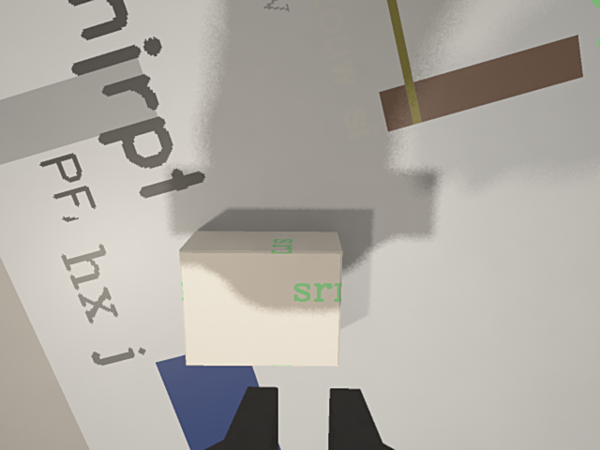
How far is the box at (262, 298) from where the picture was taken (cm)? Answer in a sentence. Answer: The distance between the lens and the box at (262, 298) is 17.1 centimeters.
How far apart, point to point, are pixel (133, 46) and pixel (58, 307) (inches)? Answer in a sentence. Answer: From pixel (133, 46) to pixel (58, 307) it is 4.7 inches.
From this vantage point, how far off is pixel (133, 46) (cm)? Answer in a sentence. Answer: Relative to the camera, pixel (133, 46) sits at a depth of 17.6 centimeters.
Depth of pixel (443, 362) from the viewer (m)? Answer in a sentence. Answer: The z-distance from the camera to pixel (443, 362) is 0.209 meters.
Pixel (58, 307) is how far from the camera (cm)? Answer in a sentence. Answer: Pixel (58, 307) appears at a camera distance of 20.3 centimeters.
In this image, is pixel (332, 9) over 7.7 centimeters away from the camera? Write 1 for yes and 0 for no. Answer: 1
